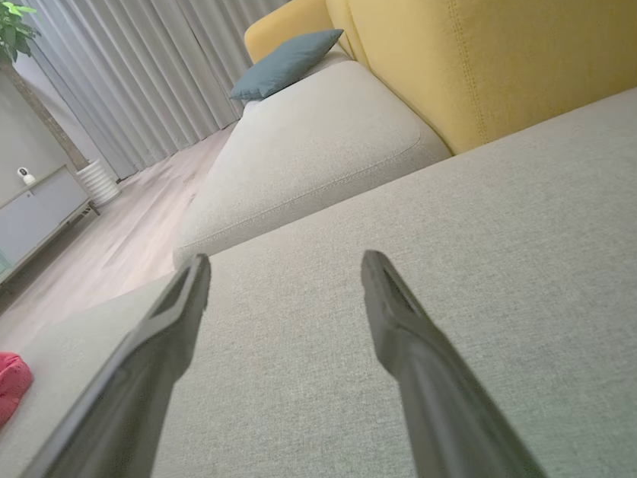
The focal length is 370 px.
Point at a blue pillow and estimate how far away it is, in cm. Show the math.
Location: (281, 68)
Edge pixels: (240, 99), (332, 29)
Size in the image = √((332 - 240)² + (99 - 29)²) = 116 px
Real size ≈ 51.7 cm
Depth = focal length · real size / size in the image = 370 · 51.7 / 116 = 164.9 cm
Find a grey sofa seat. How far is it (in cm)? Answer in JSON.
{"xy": [572, 240], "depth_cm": 24.8}
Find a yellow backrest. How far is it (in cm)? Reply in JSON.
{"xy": [508, 23], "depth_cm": 45.0}
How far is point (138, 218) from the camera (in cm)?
248.2
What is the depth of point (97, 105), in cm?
381.7
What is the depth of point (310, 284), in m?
0.342
